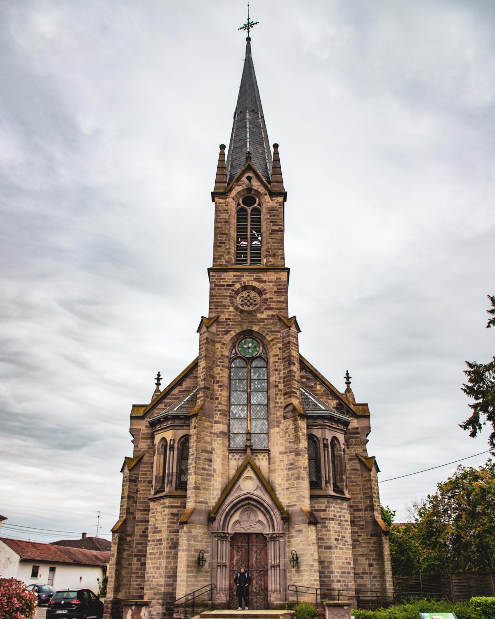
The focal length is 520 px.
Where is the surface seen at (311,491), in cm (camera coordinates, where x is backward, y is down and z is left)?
(-2192, 763, -268)

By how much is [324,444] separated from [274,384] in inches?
133

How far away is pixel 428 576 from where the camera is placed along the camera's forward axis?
27.2 m

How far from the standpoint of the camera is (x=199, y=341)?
962 inches

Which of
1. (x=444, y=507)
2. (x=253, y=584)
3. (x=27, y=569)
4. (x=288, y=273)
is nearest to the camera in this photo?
(x=253, y=584)

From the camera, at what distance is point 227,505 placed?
68.3ft

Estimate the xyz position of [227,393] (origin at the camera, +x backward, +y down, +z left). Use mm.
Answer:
(-23438, 3771, 917)

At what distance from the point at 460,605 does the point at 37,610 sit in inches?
868

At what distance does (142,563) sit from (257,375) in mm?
9485

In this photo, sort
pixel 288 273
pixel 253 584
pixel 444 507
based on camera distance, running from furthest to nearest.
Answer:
1. pixel 444 507
2. pixel 288 273
3. pixel 253 584

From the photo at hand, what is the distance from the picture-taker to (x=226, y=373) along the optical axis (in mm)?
23750

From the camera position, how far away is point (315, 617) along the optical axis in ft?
57.7

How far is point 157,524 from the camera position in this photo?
71.2 feet

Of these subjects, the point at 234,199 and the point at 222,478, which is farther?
the point at 234,199

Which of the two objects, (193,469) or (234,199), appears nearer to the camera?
(193,469)

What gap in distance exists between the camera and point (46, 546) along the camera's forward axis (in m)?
51.3

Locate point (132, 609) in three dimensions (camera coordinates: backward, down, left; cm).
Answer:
(-1875, 1078, 413)

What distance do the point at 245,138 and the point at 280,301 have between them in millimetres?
12301

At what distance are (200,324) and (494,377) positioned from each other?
12866 millimetres

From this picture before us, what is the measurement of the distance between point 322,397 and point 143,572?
1129 centimetres

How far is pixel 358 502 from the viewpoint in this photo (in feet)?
78.0

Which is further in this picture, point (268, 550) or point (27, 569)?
point (27, 569)

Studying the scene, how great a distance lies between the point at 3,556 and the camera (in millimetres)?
43969
